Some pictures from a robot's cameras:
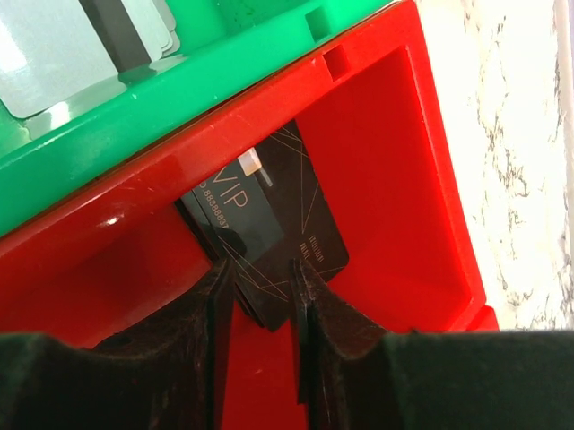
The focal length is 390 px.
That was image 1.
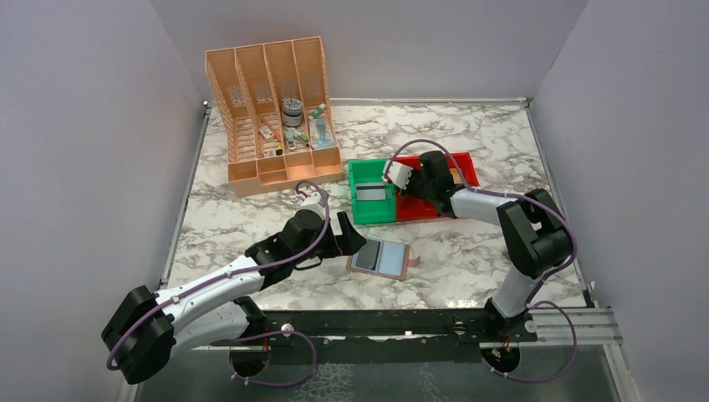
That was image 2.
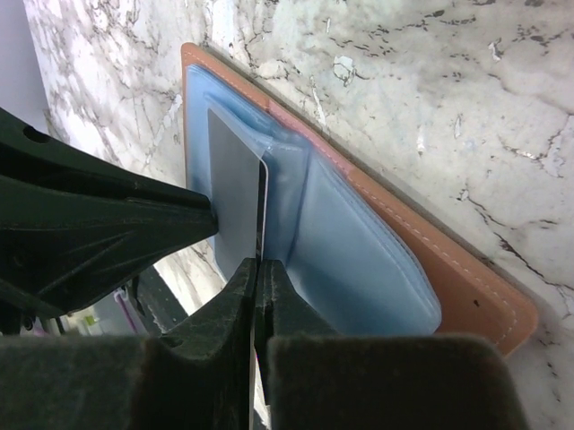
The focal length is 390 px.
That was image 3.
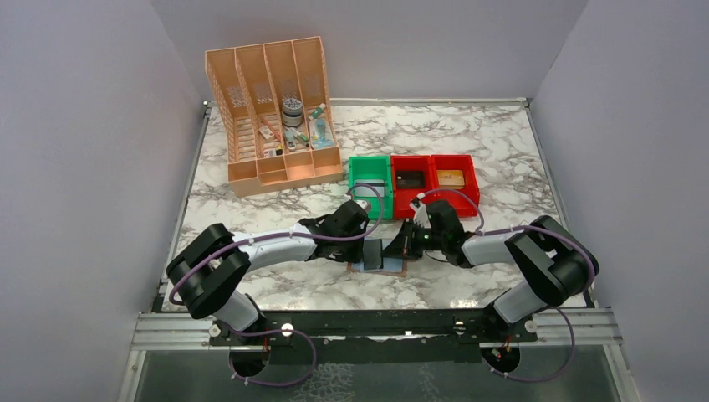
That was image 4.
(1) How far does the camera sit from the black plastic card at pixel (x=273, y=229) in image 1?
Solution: roughly 17.2 cm
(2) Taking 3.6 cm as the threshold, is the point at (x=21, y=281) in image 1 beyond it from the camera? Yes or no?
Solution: yes
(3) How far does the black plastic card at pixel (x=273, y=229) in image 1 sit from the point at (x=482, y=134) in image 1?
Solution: roughly 19.2 cm
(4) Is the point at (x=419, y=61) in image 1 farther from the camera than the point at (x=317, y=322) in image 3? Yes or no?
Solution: yes
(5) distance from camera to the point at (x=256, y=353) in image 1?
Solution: roughly 17.4 cm
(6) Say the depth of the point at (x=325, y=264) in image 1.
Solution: roughly 19.2 cm
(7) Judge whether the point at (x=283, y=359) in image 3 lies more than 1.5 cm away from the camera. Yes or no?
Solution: yes
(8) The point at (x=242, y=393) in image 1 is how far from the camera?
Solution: roughly 16.1 cm
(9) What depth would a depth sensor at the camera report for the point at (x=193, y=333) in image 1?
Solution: roughly 7.8 cm
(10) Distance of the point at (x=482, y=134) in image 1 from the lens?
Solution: roughly 28.0 cm
